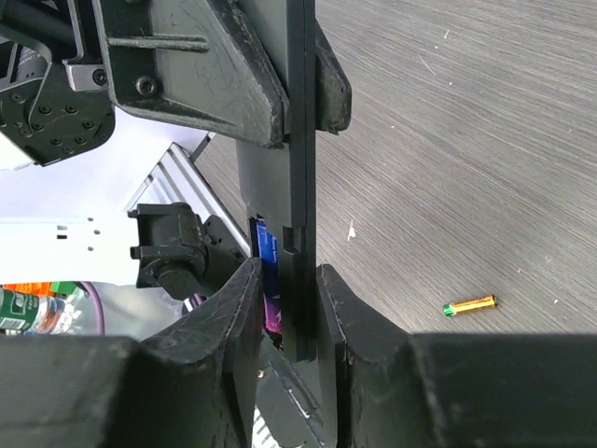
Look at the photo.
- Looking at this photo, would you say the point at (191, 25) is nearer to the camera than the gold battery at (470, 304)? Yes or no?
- yes
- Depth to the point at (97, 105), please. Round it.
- 0.23 meters
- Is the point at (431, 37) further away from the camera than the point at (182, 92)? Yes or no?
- yes
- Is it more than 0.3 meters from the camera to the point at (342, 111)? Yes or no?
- no
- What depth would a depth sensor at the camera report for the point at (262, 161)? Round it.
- 0.12 meters
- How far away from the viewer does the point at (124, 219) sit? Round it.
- 0.40 meters
